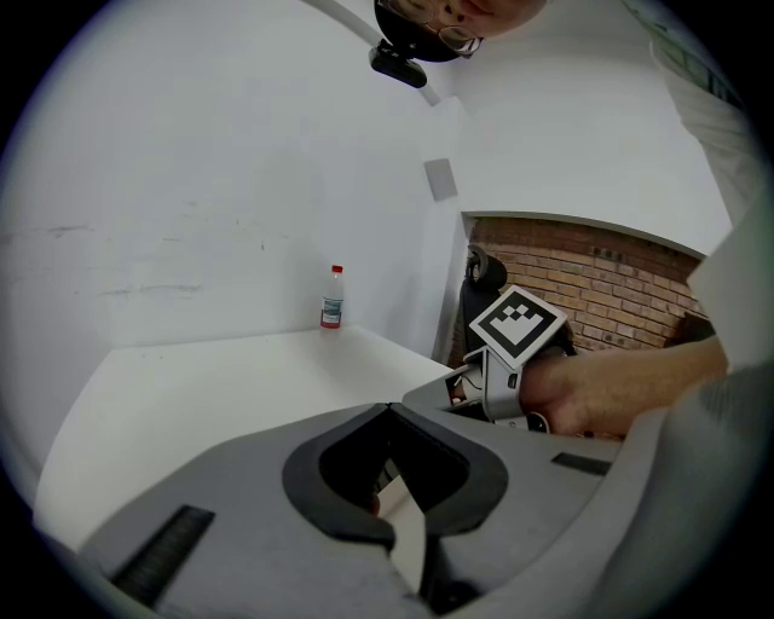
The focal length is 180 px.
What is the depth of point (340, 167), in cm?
55.7
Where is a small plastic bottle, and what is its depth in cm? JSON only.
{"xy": [334, 295], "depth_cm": 54.6}
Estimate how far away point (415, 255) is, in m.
1.011
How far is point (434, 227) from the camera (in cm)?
105.3
